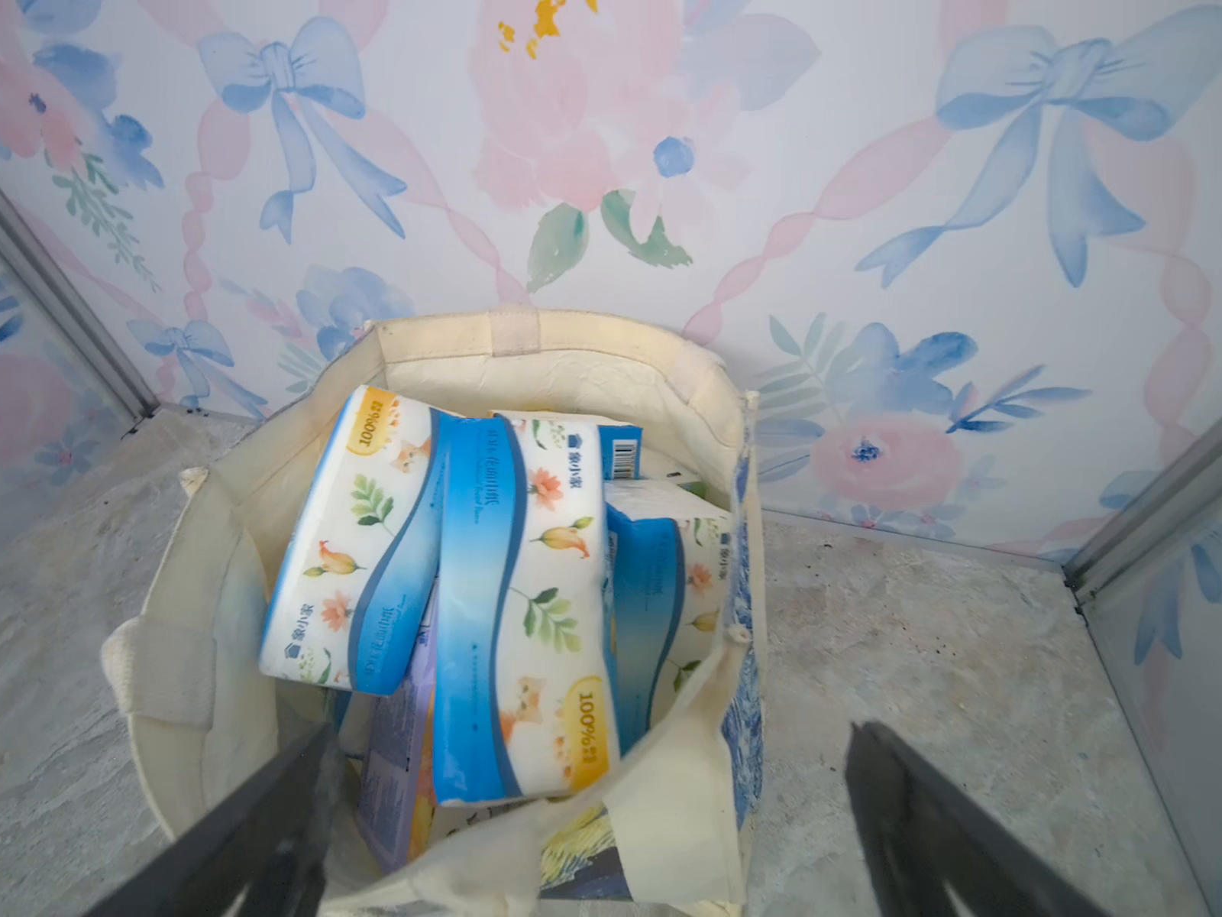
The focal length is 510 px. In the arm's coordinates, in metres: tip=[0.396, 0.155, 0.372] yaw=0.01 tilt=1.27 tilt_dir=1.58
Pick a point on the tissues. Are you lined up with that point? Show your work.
Tissues: at (516, 604)
Where the gripper would land if lowered straight down: below the picture
Gap right in the picture ≈ -0.036 m
Gap up in the picture ≈ 0.074 m
Picture right, in the arm's axes = (cos(yaw), sin(yaw)) = (cos(0.01), sin(0.01)) = (1.000, 0.010)
Picture up, in the arm's axes = (-sin(yaw), cos(yaw)) = (-0.010, 1.000)
Move = gap right × picture right + gap up × picture up = -0.036 × (1.000, 0.010) + 0.074 × (-0.010, 1.000) = (-0.037, 0.074) m
Goal = tip + move = (0.396, 0.155) + (-0.037, 0.074) = (0.359, 0.229) m
Distance to move = √((-0.037)² + 0.074²) = 0.083 m
Lined up (within 0.02 m)? 0.083 ≥ 0.02, so no
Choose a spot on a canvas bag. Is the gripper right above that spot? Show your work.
Canvas bag: at (452, 349)
Where the gripper would land if lowered straight down: below the picture
Gap right in the picture ≈ -0.113 m
Gap up in the picture ≈ 0.280 m
Picture right, in the arm's axes = (cos(yaw), sin(yaw)) = (cos(0.01), sin(0.01)) = (1.000, 0.010)
Picture up, in the arm's axes = (-sin(yaw), cos(yaw)) = (-0.010, 1.000)
Move = gap right × picture right + gap up × picture up = -0.113 × (1.000, 0.010) + 0.280 × (-0.010, 1.000) = (-0.116, 0.279) m
Goal = tip + move = (0.396, 0.155) + (-0.116, 0.279) = (0.280, 0.434) m
Distance to move = √((-0.116)² + 0.279²) = 0.302 m
Lined up (within 0.02 m)? 0.302 ≥ 0.02, so no
